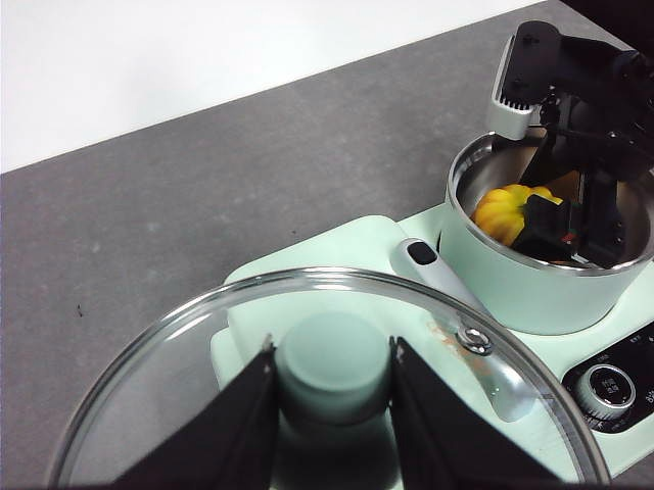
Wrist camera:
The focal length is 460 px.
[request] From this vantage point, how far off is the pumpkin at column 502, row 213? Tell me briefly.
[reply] Somewhere near 353 mm.
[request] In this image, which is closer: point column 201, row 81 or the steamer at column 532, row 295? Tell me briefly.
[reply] Looks like the steamer at column 532, row 295.
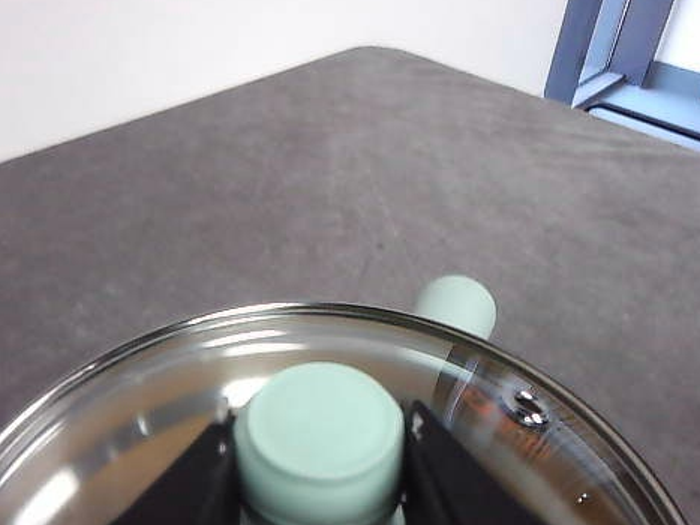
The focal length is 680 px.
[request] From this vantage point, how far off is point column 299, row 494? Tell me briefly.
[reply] Somewhere near 97 mm.
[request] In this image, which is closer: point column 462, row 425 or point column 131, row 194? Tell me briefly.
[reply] Looks like point column 462, row 425.
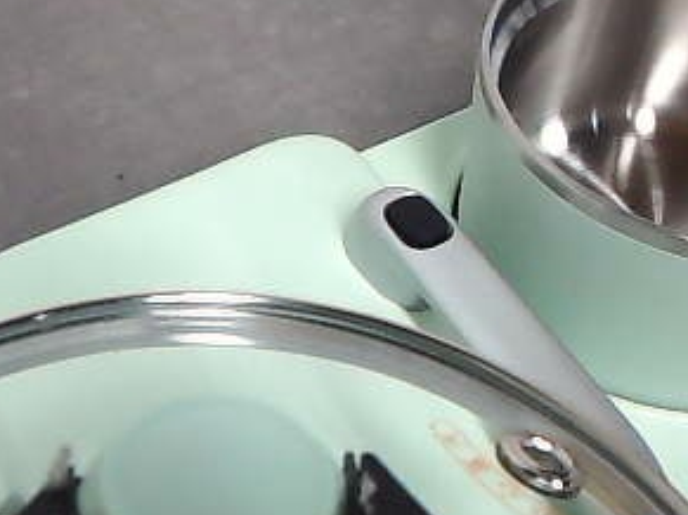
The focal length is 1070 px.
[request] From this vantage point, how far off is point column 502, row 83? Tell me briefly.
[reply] Somewhere near 380 mm.
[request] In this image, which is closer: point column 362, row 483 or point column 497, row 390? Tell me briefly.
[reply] Looks like point column 362, row 483.
